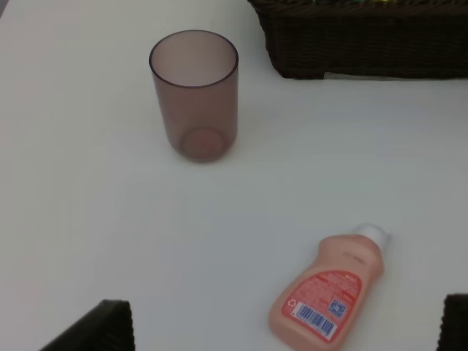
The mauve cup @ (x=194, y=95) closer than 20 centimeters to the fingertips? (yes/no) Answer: No
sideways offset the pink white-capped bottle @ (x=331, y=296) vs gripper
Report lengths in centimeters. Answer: My estimate is 4.0 centimeters right.
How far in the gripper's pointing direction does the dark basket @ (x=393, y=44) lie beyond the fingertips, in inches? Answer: About 15.8 inches along the axis.
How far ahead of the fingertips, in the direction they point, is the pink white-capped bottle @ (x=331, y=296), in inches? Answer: Around 7.9 inches to go.
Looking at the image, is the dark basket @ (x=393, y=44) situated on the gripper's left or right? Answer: Right, I think.
